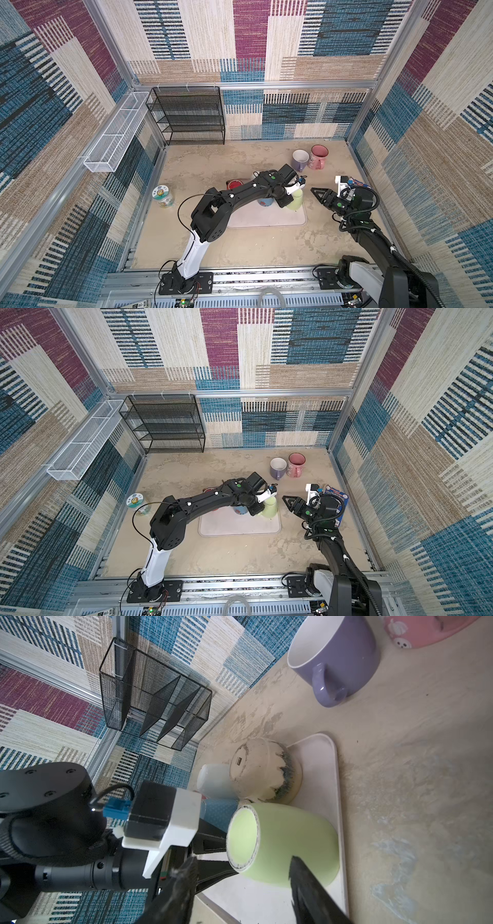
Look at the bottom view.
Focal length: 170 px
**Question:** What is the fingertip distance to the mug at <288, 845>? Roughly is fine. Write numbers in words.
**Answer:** Eight centimetres.

